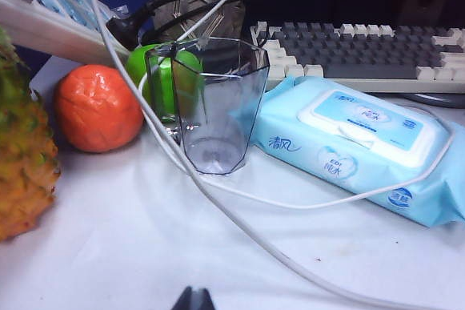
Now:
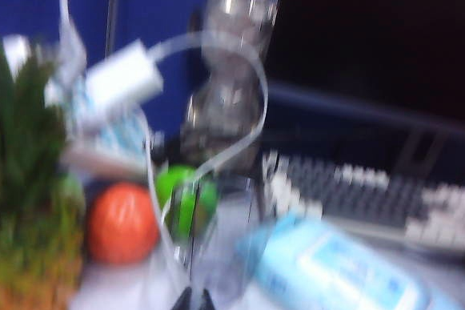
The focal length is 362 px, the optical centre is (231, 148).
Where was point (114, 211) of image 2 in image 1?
[82, 90]
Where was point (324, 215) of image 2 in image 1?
[326, 76]
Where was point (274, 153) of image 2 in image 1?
[263, 24]
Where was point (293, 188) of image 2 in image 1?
[288, 56]
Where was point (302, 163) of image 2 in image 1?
[296, 29]
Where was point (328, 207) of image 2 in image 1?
[329, 65]
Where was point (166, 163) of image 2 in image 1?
[138, 45]
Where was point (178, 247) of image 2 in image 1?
[167, 126]
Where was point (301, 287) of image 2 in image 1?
[306, 140]
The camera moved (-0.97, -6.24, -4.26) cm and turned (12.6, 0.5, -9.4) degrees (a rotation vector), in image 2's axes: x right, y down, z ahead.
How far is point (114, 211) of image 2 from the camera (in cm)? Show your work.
Same point in image 1: (82, 90)
Lens distortion: small
Corrected for the turn = (82, 90) rotated by (-12.6, -0.5, 9.4) degrees = (86, 146)
Shift in y = 146 − 211 = -65 px
Pixels from centre = 146 − 148 = -2 px
Depth = (focal length × move down − pixels from centre × move ahead) / shift = (362 × (-6.24) − (-2) × (-4.26)) / (-65) = (-2258.88 − 8.52) / (-65) = -2267.4 / (-65) = 34.9 cm
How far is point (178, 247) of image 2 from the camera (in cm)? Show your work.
Same point in image 1: (167, 126)
Lens distortion: small
Corrected for the turn = (167, 126) rotated by (-12.6, -0.5, 9.4) degrees = (161, 195)
Shift in y = 195 − 247 = -52 px
Pixels from centre = 195 − 148 = 47 px
Depth = (focal length × move down − pixels from centre × move ahead) / shift = (362 × (-6.24) − 47 × (-4.26)) / (-52) = (-2258.88 − (-200.22)) / (-52) = -2058.66 / (-52) = 39.6 cm
